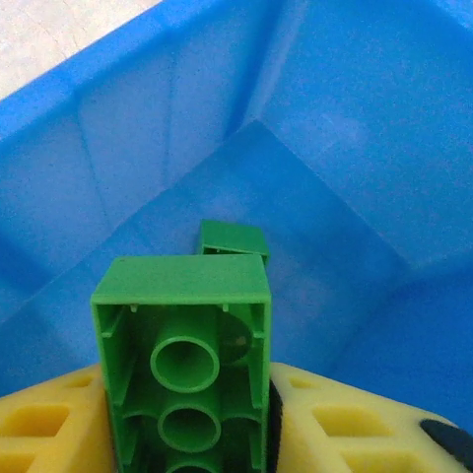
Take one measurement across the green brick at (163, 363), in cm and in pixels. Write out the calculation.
Real size ≈ 3.1 cm
Edge pixels: (102, 363), (269, 363)
Size in pixels = 269 − 102 = 167 px
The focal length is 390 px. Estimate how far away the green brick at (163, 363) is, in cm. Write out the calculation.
Distance from the camera = focal length × real size ÷ size in pixels = 390 × 3.1 ÷ 167 = 7.2 cm
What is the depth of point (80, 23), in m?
0.250
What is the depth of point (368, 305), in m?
0.206
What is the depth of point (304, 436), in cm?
6.1
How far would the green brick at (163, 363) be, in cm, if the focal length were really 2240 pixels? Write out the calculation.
Distance from the camera = focal length × real size ÷ size in pixels = 2240 × 3.1 ÷ 167 = 41.6 cm
